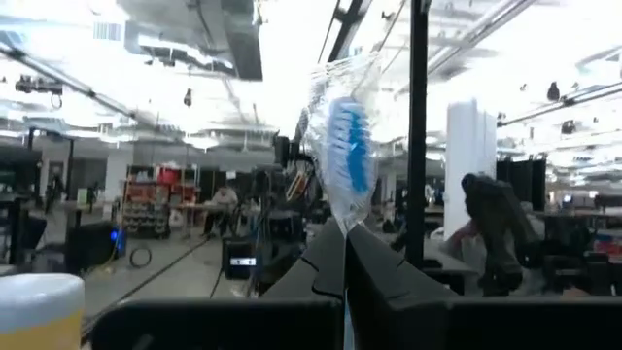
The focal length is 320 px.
I'm checking: the surface at <360, 149> further than 20 cm from the camera? Reply YES or NO.
NO
Depth to the surface at <365, 252>, please. Measure in centimetres. Round it.
8 cm
How far is the surface at <467, 332> from me, looking through this camera in centimetres? Round it.
4 cm
Give me the depth of the surface at <452, 312>. Measure in centimetres. Round it.
4 cm
Tell me which of the surface at <413, 240> and the surface at <390, 296> is more distant from the lens.
the surface at <413, 240>
Distance between the surface at <467, 332> and the surface at <365, 252> please
Measure in centimetres. Round it.
4 cm
Work out how far the surface at <373, 292> is from the camera's viewpoint. Measure in centimetres. Round it.
7 cm
